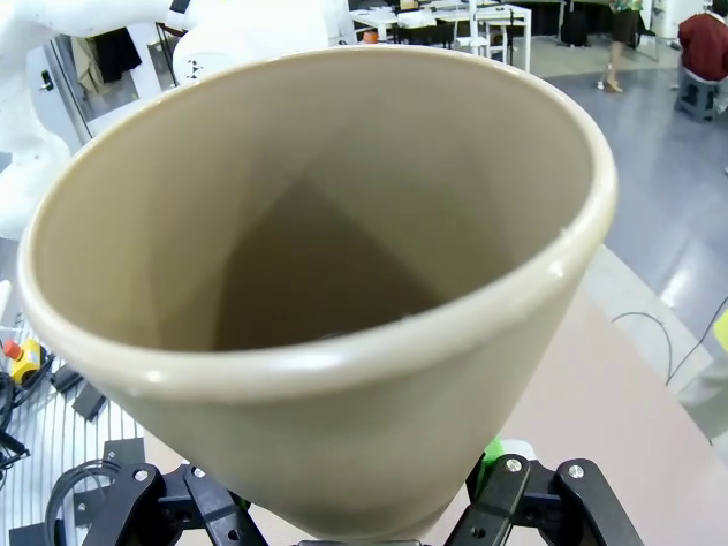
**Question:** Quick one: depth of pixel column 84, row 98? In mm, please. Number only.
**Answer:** 3000

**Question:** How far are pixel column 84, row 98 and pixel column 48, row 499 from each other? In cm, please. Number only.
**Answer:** 377.2

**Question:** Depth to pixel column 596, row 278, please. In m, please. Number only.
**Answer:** 1.599

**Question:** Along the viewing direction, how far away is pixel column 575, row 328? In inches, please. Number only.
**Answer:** 18.6

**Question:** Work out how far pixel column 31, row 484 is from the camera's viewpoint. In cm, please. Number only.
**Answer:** 52.1

